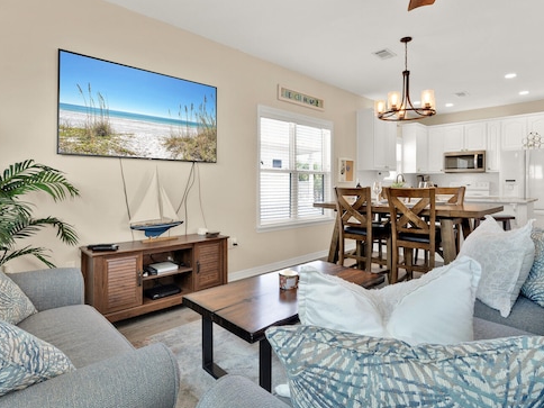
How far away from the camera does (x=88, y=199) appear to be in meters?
2.91

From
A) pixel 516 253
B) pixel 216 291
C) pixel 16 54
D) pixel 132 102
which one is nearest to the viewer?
pixel 516 253

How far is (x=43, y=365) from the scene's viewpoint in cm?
91

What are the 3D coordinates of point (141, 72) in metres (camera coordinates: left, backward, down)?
(1.20, -3.15, -1.22)

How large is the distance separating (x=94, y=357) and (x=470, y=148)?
23.0 ft

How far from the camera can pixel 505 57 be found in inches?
153

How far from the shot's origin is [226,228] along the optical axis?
12.7 ft

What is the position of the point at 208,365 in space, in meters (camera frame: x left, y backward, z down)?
(0.37, -2.03, 0.96)

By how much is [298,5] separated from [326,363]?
3.08 meters

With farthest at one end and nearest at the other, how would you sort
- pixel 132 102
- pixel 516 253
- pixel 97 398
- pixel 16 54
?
1. pixel 132 102
2. pixel 16 54
3. pixel 516 253
4. pixel 97 398

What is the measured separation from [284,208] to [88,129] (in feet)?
8.34

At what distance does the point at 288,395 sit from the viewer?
3.21 feet

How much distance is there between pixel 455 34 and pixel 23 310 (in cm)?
418

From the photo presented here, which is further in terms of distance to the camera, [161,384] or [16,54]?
[16,54]

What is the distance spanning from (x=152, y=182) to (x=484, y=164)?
5.99 m

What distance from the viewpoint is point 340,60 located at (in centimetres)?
412

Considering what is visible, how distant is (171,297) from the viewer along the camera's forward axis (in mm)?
2998

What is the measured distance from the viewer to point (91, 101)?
289cm

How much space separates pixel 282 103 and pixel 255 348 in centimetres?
318

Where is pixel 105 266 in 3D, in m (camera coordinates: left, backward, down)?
(1.26, -2.63, 0.48)

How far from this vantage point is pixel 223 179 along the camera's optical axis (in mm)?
3813

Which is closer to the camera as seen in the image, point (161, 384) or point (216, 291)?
point (161, 384)

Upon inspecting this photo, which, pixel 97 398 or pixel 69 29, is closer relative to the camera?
pixel 97 398
